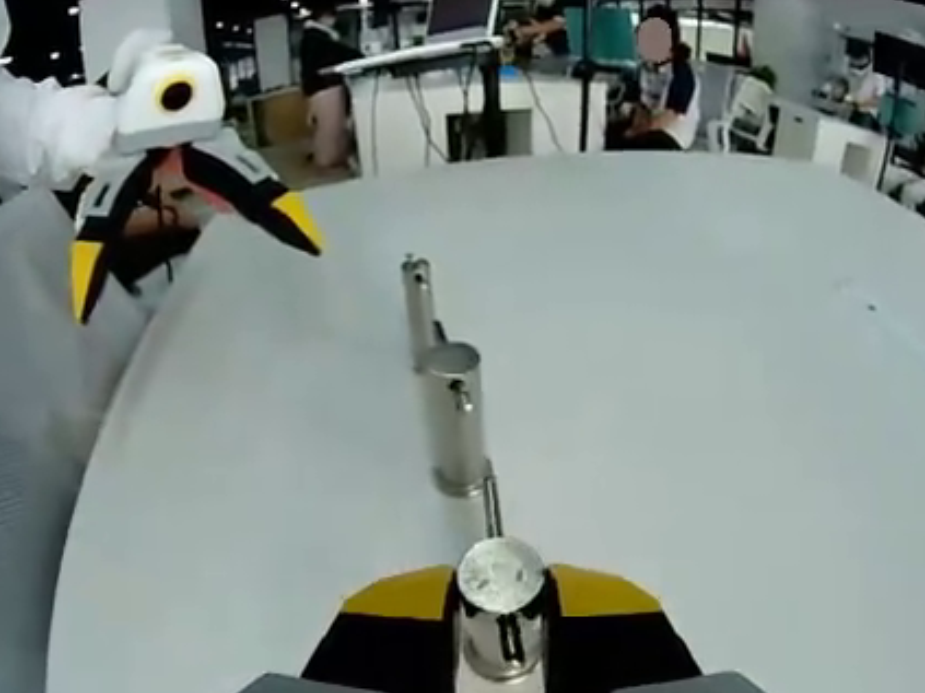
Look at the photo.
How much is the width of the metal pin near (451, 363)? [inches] 0.8
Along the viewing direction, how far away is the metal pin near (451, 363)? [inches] 6.0
